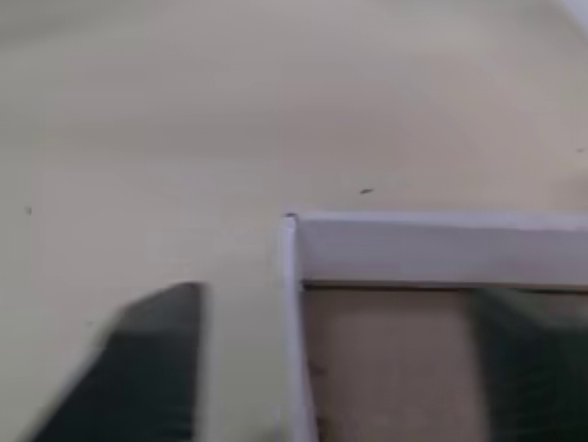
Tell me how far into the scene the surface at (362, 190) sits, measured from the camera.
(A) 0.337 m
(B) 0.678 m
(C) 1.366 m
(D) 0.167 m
(D)
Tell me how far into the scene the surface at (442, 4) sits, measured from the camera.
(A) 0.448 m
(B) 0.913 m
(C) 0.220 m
(C)
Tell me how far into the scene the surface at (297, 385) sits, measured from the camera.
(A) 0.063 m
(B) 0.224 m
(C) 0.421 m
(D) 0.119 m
(D)
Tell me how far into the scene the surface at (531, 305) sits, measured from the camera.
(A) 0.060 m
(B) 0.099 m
(B)
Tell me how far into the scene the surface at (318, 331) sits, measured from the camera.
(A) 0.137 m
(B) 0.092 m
(A)
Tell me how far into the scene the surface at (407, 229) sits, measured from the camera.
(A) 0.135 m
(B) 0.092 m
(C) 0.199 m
(A)
